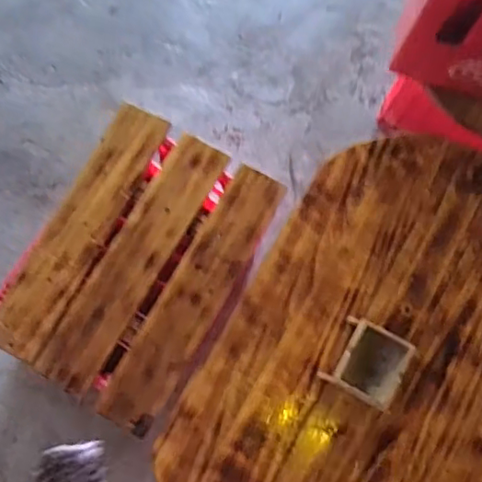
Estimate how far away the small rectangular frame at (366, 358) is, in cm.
73.5
